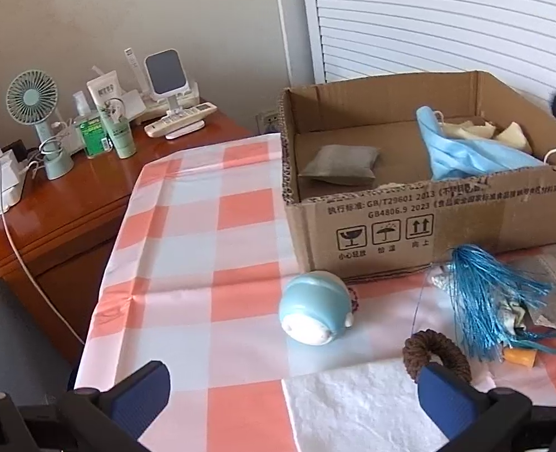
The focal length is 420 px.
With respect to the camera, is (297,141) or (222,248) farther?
(297,141)

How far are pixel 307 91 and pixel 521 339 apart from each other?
34.8cm

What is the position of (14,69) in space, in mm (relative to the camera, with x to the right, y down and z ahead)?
(-579, -357, 736)

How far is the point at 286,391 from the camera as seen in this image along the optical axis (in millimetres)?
245

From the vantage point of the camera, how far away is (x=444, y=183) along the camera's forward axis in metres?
0.258

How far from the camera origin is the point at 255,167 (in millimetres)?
471

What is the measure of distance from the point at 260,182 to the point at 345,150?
10.0 cm

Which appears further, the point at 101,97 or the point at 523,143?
the point at 101,97

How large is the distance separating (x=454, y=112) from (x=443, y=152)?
19.4 cm

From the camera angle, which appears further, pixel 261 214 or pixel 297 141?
pixel 297 141

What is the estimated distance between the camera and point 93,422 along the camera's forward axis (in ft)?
0.250

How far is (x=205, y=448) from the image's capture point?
22.2 centimetres

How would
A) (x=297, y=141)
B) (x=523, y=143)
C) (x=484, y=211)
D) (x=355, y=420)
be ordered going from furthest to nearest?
(x=297, y=141) → (x=523, y=143) → (x=484, y=211) → (x=355, y=420)

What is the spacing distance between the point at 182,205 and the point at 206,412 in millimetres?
243

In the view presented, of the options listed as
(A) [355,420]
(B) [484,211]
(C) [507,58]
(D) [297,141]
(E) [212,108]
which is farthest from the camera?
(E) [212,108]

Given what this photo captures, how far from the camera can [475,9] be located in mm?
549

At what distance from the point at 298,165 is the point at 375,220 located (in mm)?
177

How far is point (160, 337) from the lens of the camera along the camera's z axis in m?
0.296

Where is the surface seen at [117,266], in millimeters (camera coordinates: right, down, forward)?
(-153, 36, 375)

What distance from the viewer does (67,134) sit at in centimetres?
73.6

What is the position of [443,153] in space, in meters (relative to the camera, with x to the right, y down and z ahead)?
(0.136, -0.062, 0.322)

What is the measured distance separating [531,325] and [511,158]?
0.461ft

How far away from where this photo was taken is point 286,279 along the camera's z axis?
32.4 cm
